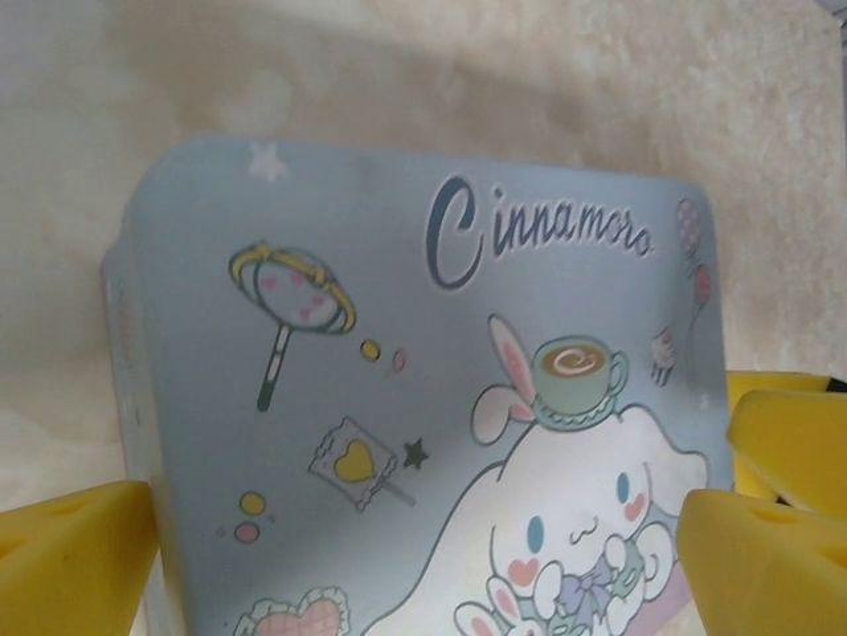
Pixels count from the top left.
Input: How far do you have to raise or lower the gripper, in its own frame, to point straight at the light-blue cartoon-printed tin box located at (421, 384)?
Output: Shift 2.1 cm up.
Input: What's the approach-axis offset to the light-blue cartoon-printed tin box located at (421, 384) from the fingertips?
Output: Looks like 1.0 cm.
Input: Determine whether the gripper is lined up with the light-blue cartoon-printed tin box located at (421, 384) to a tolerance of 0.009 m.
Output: No
